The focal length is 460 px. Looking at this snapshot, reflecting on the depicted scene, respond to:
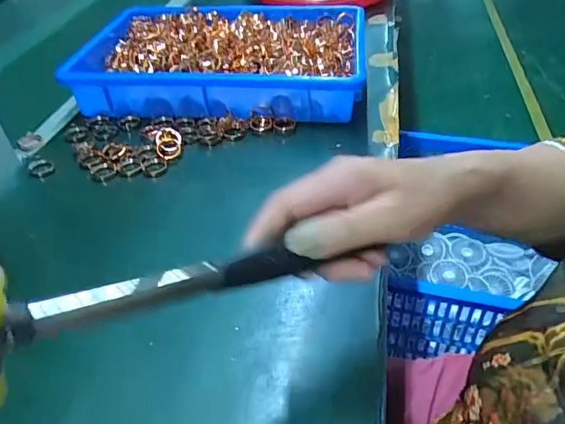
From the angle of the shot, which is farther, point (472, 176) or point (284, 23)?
point (284, 23)

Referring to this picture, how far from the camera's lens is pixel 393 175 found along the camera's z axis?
0.836 feet

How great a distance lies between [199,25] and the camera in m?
0.61

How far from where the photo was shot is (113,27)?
63.3cm

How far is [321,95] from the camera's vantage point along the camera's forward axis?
508 millimetres

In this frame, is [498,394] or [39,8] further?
[39,8]

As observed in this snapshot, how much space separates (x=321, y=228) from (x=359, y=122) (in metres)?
0.34

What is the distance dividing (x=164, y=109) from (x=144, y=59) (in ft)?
0.26

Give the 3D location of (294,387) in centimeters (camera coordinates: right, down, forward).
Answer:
(0.8, 12.0, 31.8)

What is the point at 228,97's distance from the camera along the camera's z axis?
0.53 m

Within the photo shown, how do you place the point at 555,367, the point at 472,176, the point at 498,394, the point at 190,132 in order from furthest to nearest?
1. the point at 190,132
2. the point at 472,176
3. the point at 498,394
4. the point at 555,367

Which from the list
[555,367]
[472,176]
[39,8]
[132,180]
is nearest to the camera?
[555,367]

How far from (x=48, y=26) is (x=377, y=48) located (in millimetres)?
758

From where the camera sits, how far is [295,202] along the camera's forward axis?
0.809 feet

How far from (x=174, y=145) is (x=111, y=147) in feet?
0.22

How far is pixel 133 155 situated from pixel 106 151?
2.9 cm

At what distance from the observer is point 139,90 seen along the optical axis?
527 millimetres

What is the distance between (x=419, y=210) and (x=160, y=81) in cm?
37.2

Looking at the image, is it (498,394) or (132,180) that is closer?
(498,394)

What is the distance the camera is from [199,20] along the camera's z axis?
621mm

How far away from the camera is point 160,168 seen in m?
0.49

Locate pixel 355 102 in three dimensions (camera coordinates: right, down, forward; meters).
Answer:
(0.083, -0.124, 0.524)

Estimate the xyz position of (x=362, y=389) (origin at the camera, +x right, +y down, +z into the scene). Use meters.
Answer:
(0.056, 0.123, 0.321)
